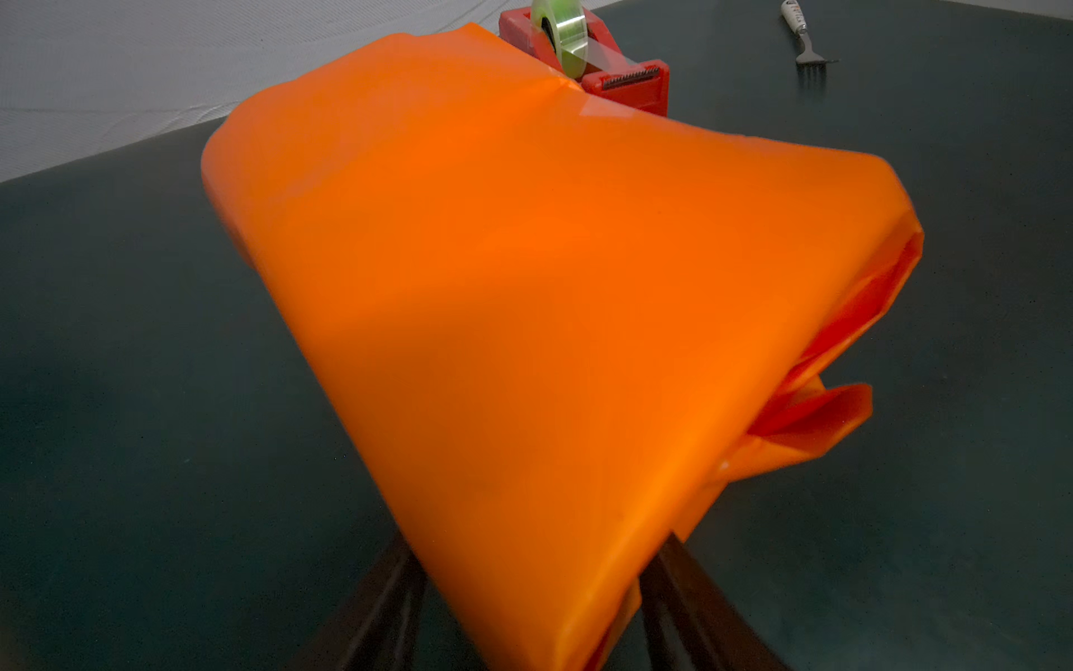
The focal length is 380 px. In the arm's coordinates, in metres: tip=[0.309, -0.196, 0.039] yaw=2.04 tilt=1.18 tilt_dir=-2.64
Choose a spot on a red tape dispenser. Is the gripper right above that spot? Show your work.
Red tape dispenser: at (556, 31)
Spot straight below the gripper: (535, 569)
Gap right in the image ≈ 0.021 m
Gap up in the image ≈ 0.245 m
Image right, in the arm's axes = (cos(yaw), sin(yaw)) = (cos(2.04), sin(2.04)) = (-0.452, 0.892)
Image up, in the arm's axes = (-sin(yaw), cos(yaw)) = (-0.892, -0.452)
Move = gap right * image right + gap up * image up = 0.021 * (-0.452, 0.892) + 0.245 * (-0.892, -0.452) = (-0.228, -0.092) m
Goal = tip + move = (0.309, -0.196) + (-0.228, -0.092) = (0.081, -0.288) m
Length of the move = sqrt((-0.228)^2 + (-0.092)^2) = 0.246 m
Lined up (within 0.02 m)? 0.246 >= 0.02, so no
